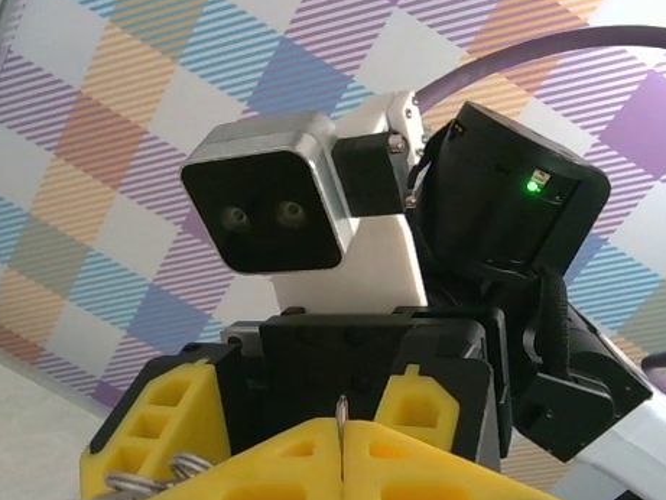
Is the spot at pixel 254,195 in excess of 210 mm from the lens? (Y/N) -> N.
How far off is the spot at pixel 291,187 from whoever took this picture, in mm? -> Approximately 156 mm.
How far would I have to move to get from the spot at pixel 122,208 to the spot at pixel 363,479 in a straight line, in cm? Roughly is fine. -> Estimated: 69 cm.
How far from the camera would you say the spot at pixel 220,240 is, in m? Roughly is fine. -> I'd estimate 0.17 m.
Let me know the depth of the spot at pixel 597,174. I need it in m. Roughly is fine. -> About 0.22 m.
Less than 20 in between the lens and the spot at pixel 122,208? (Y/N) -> N.
